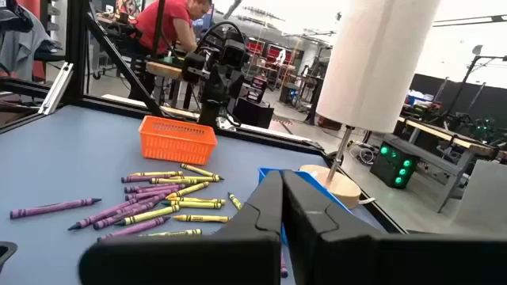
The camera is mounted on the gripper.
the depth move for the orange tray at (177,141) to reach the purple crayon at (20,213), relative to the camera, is closer
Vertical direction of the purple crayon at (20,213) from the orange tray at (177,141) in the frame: down
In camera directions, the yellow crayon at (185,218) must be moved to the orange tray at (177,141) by 6 centimetres left, 10 centimetres up and 17 centimetres forward.
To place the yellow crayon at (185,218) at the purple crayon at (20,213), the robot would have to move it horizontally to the left in the image.
